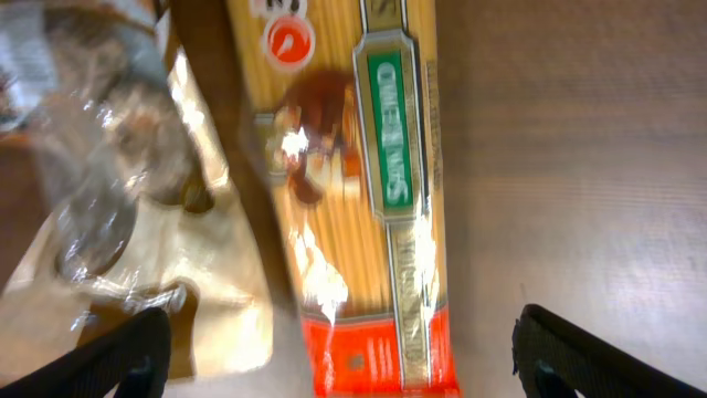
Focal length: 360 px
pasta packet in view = yes
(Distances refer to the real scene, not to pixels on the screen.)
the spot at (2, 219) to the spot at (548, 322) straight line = 318 millimeters
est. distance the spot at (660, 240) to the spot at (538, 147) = 82 millimeters
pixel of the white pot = white pot not found
